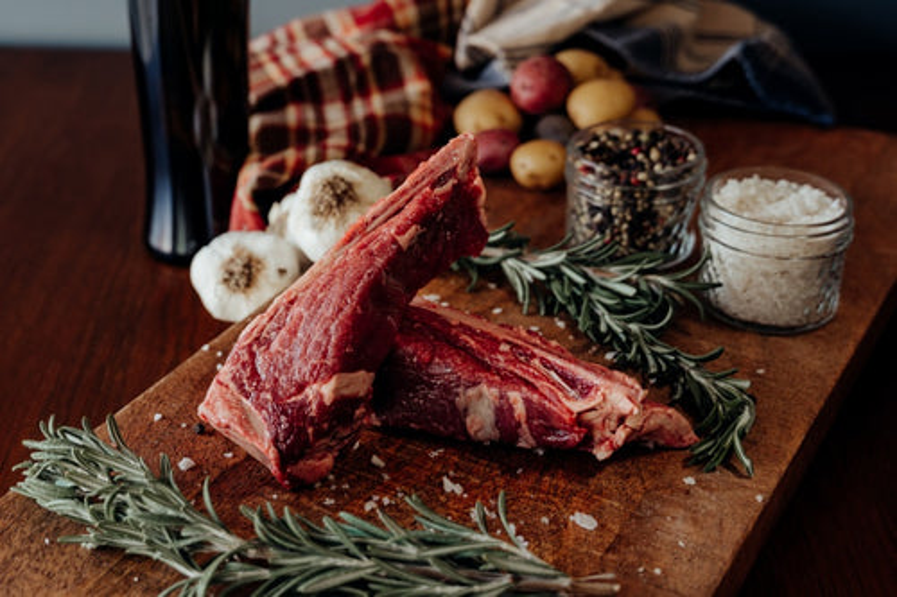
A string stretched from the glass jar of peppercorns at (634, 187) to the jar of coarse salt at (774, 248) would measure 84 mm.
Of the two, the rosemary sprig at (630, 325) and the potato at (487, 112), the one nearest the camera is the rosemary sprig.
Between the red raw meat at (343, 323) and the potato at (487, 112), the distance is 305 mm.
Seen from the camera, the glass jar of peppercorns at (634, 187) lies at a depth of 772 mm.
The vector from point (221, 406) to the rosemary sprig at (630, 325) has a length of 185 mm.
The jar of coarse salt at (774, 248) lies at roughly 718 mm from the camera.
